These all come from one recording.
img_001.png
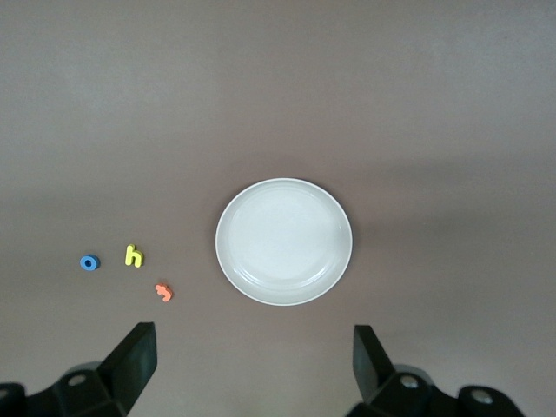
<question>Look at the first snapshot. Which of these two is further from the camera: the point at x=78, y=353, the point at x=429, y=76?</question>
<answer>point at x=78, y=353</answer>
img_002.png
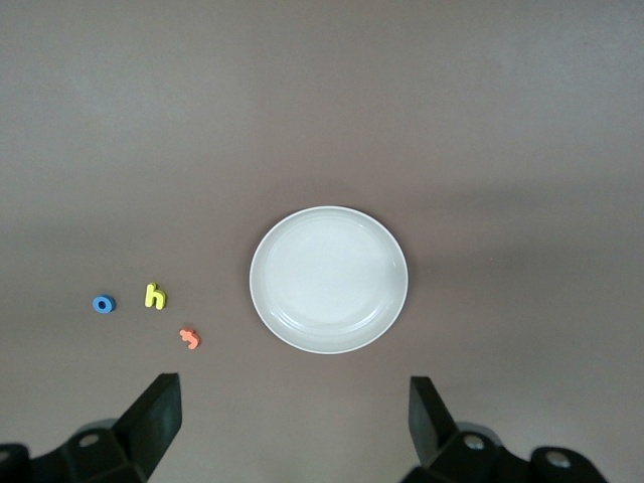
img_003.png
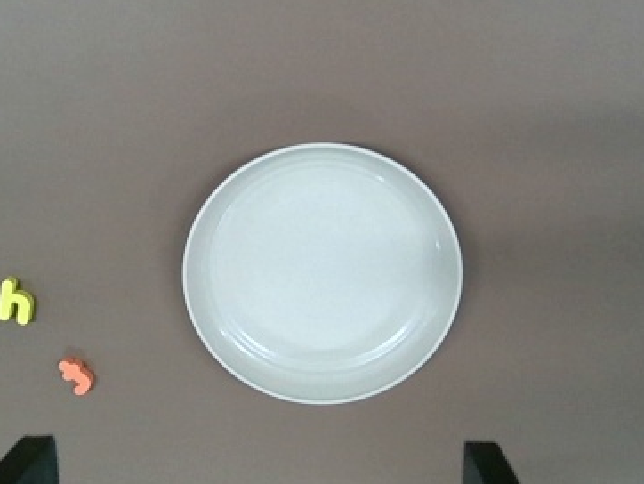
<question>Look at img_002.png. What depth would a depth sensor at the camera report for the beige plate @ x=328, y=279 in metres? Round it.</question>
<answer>0.51</answer>
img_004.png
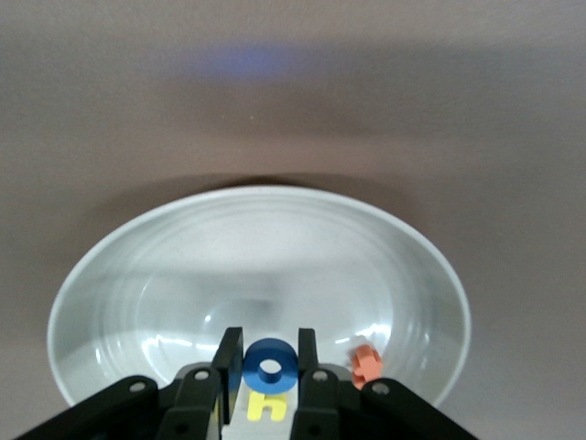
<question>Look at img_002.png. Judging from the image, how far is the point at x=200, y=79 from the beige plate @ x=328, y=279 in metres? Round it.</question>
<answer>0.28</answer>
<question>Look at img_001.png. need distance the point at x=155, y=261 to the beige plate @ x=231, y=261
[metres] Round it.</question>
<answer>0.12</answer>
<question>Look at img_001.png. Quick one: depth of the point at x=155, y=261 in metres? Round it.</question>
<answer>0.52</answer>
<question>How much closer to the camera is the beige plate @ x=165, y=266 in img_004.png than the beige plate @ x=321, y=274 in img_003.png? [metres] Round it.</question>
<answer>0.35</answer>
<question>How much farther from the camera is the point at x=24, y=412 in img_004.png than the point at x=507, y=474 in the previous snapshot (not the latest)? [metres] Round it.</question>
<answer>0.08</answer>
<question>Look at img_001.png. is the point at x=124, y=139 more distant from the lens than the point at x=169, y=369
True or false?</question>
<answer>False</answer>
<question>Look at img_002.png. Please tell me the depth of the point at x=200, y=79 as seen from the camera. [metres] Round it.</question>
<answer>0.45</answer>
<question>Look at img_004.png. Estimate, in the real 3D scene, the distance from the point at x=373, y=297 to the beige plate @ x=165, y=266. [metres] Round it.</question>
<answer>0.10</answer>
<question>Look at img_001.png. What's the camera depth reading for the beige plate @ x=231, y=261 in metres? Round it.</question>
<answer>0.51</answer>
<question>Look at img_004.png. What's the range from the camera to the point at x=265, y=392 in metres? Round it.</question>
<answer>0.15</answer>
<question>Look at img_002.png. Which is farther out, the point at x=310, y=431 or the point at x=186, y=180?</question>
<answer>point at x=310, y=431</answer>
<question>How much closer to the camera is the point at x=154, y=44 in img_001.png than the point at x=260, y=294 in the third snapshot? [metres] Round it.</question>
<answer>0.08</answer>
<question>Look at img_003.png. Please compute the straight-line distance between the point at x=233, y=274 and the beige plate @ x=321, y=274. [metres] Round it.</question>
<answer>0.06</answer>
